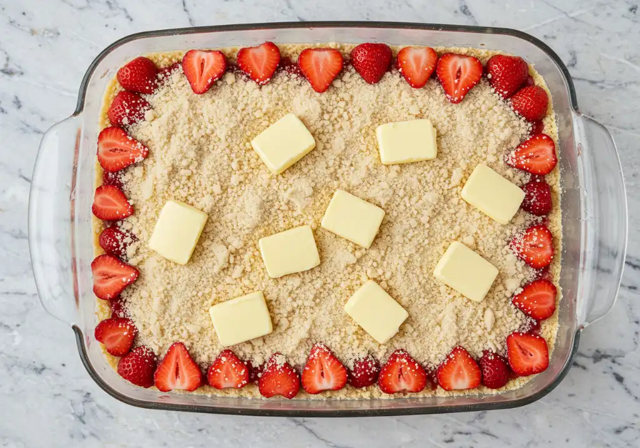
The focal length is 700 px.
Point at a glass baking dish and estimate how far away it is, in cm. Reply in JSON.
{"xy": [575, 165], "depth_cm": 45.6}
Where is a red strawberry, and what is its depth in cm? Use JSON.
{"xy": [322, 371], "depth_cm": 44.2}
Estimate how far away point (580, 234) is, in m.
0.459
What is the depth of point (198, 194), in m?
0.445
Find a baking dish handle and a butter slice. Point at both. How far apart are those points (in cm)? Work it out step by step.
Baking dish handle: at (600, 219), depth ≈ 45.3 cm
Butter slice: at (177, 231), depth ≈ 43.6 cm
Difference in the image plane ≈ 27.0 cm
Depth difference = 45.3 − 43.6 = 1.7 cm
Straight-line distance = √(difference in the image plane² + depth difference²) = √(27.0² + 1.7²) = 27.1 cm
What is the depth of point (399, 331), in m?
0.451
